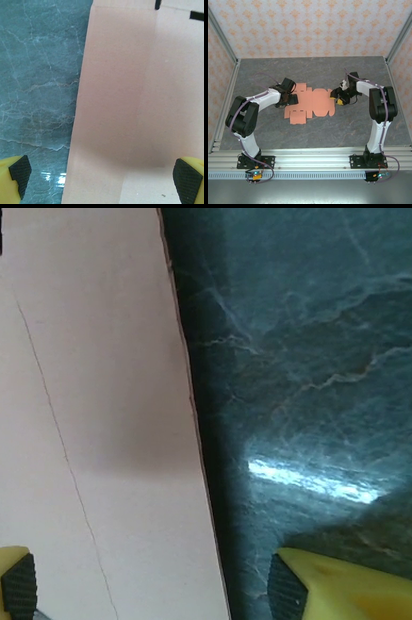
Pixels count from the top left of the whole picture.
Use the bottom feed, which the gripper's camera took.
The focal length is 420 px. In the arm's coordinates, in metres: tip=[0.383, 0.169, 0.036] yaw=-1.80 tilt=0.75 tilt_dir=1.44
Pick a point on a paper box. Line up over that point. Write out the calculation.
Paper box: pixel (20, 391)
Going straight down, the gripper lands at: (190, 530)
Error right in the image ≈ -0.065 m
Error up in the image ≈ 0.017 m
Image right, in the arm's axes = (cos(yaw), sin(yaw)) = (cos(-1.80), sin(-1.80)) = (-0.227, -0.974)
Image up, in the arm's axes = (-sin(yaw), cos(yaw)) = (0.974, -0.227)
Move = error right × image right + error up × image up = -0.065 × (-0.227, -0.974) + 0.017 × (0.974, -0.227) = (0.031, 0.059) m
Target = tip + move = (0.383, 0.169) + (0.031, 0.059) = (0.414, 0.228) m
Length of the move = √(0.031² + 0.059²) = 0.067 m
Lined up before moving (within 0.02 m)? 0.067 ≥ 0.02, so no
